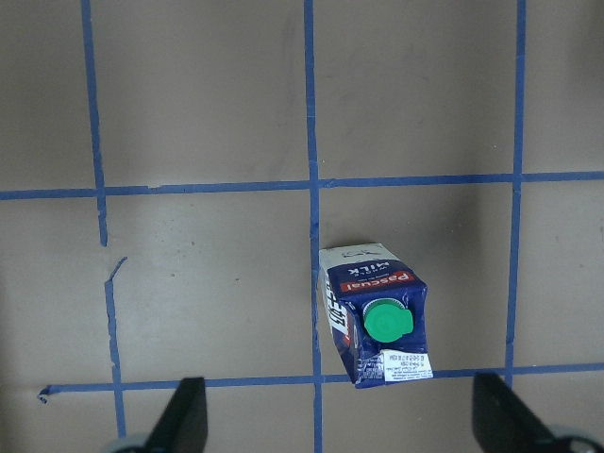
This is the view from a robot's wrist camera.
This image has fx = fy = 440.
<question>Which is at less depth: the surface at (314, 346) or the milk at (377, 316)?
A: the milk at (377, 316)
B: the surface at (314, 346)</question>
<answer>A: the milk at (377, 316)</answer>
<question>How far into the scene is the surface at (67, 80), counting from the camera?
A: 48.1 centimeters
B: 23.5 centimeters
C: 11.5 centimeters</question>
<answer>A: 48.1 centimeters</answer>
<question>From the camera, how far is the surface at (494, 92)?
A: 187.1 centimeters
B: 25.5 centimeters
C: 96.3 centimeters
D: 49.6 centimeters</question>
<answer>D: 49.6 centimeters</answer>
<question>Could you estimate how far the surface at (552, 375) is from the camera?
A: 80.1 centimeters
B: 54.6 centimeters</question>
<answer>B: 54.6 centimeters</answer>
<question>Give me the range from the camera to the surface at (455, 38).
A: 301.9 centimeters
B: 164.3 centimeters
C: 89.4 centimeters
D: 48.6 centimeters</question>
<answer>D: 48.6 centimeters</answer>
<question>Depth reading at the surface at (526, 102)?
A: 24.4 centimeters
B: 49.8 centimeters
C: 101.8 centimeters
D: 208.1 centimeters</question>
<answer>B: 49.8 centimeters</answer>
